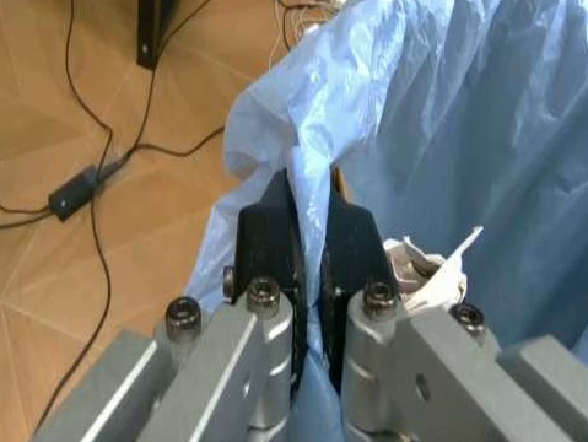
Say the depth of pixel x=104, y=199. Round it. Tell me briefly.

Maybe 98 cm.

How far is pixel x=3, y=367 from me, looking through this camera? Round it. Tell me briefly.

Maybe 77 cm.

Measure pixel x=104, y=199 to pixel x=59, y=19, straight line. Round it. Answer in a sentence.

I'd say 53 cm.

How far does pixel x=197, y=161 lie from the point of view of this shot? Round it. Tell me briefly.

112 cm or so.

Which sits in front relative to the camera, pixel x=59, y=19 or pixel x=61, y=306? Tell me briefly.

Pixel x=61, y=306, by the look of it.

